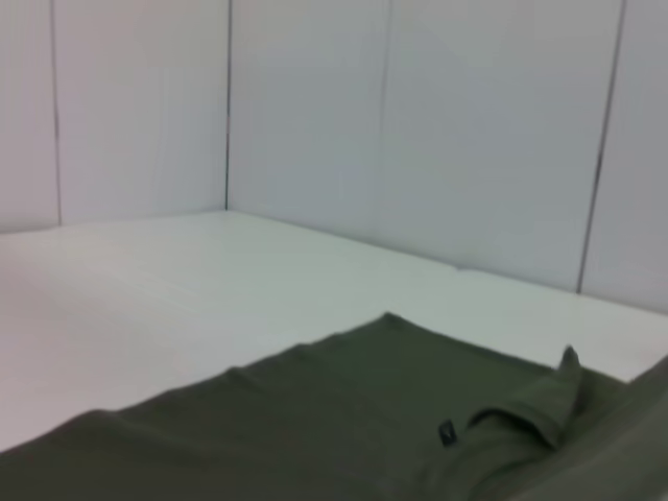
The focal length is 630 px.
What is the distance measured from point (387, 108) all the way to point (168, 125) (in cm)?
42.7

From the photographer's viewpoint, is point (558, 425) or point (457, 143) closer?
point (558, 425)

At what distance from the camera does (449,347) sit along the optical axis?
628mm

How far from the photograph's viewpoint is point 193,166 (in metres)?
1.297

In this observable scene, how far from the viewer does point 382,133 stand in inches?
44.39

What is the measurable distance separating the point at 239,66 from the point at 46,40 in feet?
1.308

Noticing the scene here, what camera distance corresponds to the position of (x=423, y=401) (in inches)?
20.96

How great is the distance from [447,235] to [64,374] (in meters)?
0.688

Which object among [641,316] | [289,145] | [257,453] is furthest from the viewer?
[289,145]

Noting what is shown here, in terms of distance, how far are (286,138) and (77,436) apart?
2.944ft

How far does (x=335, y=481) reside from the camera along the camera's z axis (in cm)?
41.4

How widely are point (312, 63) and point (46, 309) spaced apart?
2.317ft

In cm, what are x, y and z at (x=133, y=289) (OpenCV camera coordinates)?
(-24.2, 4.4, 79.7)

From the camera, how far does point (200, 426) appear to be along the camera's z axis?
47.8 centimetres

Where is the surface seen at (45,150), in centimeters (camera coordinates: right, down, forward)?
(-46.0, -17.0, 105.0)

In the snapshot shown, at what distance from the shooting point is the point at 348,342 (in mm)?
654

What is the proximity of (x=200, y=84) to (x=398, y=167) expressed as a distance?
0.445 m

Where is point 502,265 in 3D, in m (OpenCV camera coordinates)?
(0.280, 0.018, 1.017)

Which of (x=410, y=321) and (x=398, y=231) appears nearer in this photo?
(x=410, y=321)

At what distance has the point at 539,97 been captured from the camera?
0.946 metres

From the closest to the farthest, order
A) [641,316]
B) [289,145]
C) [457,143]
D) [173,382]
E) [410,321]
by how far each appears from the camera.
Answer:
[173,382]
[410,321]
[641,316]
[457,143]
[289,145]

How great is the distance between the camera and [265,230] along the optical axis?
1217mm

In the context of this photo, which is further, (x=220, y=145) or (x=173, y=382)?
(x=220, y=145)
